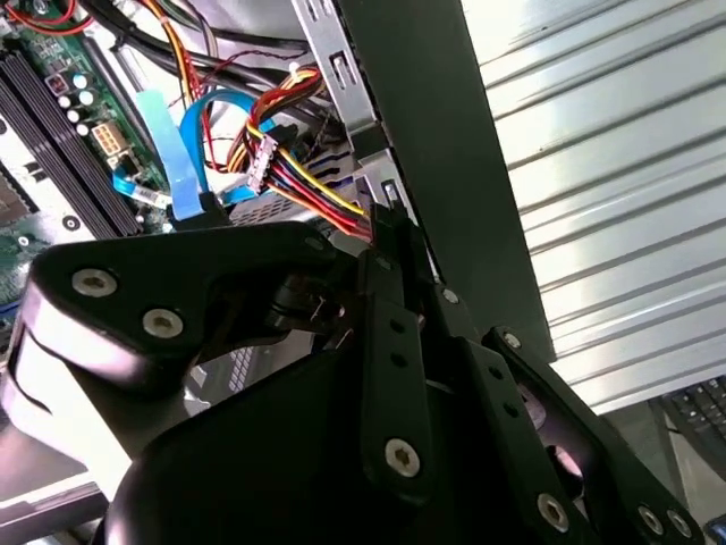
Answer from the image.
Where along the depth axis is the spot at 196,144, counting from the camera? Maybe 14.1 centimeters.
Depth reading at the spot at 248,427? It's roughly 6.7 centimeters from the lens.
How far does the spot at 571,144 lie from the point of view of this shot? Maybe 34.2 centimeters.
does the camera sit more than 20 centimeters from the spot at 557,100 yep
Checking: how far is the spot at 143,422 from my camera right now? Looks like 7.0 centimeters.
What's the camera depth reading for the spot at 84,227? Maybe 33.4 centimeters.
